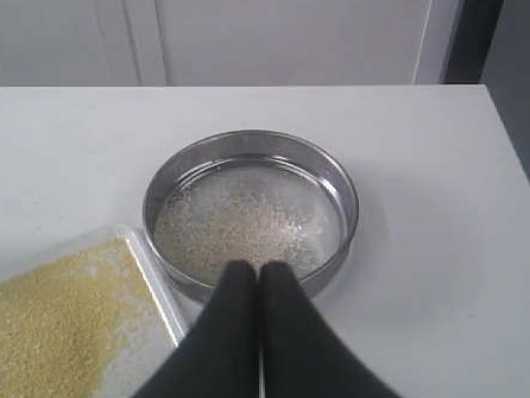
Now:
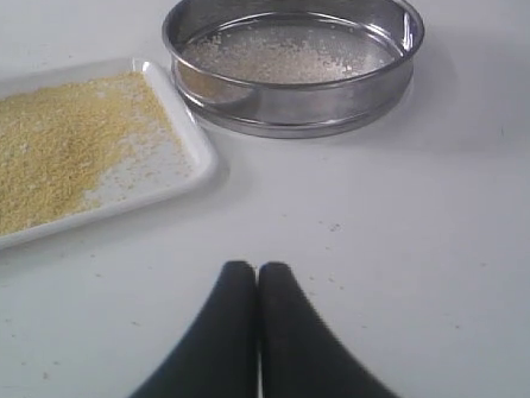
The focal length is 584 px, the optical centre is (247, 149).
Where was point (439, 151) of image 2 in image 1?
[372, 324]
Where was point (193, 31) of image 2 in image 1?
[167, 190]
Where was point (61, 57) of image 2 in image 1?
[53, 222]
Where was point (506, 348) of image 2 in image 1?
out of view
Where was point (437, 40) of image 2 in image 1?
[373, 179]
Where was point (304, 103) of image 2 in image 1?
hidden
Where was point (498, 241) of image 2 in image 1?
out of view
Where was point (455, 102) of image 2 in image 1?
[387, 264]
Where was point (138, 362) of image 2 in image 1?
out of view
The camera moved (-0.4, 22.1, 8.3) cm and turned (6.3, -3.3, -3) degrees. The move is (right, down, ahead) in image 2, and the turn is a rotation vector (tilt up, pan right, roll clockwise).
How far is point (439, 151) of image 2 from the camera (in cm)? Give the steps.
Same point in image 1: (372, 324)
Lens distortion: small
Without the rotation = (372, 324) rotated by (-6.3, 3.3, 3) degrees = (402, 407)
Shift in y = 407 - 151 = 256 px
Pixels from centre = 407 - 149 = 258 px
Depth = (focal length * move down - pixels from centre * move ahead) / shift = (584 * 22.1 - 258 * 8.3) / 256 = (12906.4 - 2141.4) / 256 = 10765 / 256 = 42.1 cm
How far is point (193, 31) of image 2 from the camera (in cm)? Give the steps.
Same point in image 1: (167, 190)
Lens distortion: small
Without the rotation = (167, 190) rotated by (-6.3, 3.3, 3) degrees = (196, 251)
Shift in y = 251 - 31 = 220 px
Pixels from centre = 251 - 149 = 102 px
Depth = (focal length * move down - pixels from centre * move ahead) / shift = (584 * 22.1 - 102 * 8.3) / 220 = (12906.4 - 846.6) / 220 = 12059.8 / 220 = 54.8 cm
